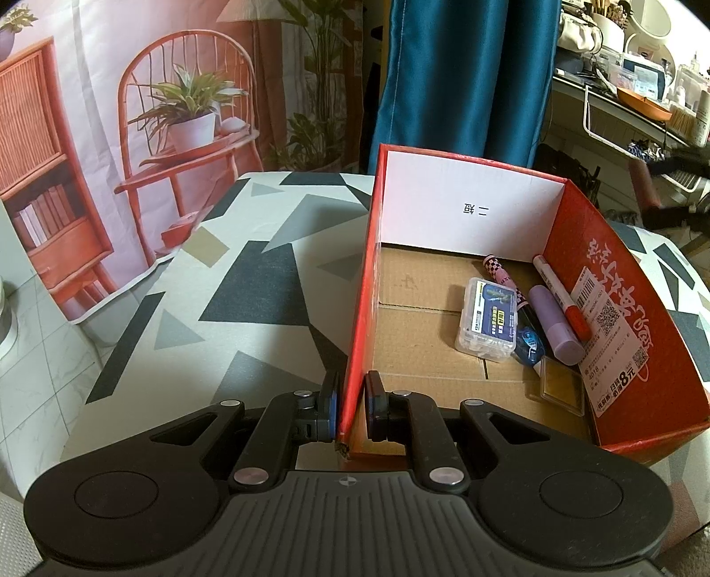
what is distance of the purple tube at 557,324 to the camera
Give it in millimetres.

258 millimetres

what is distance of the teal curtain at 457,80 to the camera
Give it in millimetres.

503 millimetres

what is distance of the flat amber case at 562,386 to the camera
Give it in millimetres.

233 millimetres

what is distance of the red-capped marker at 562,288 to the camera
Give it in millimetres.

286 millimetres

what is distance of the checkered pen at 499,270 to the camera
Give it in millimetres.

327 millimetres

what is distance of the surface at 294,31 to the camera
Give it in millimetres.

721 millimetres

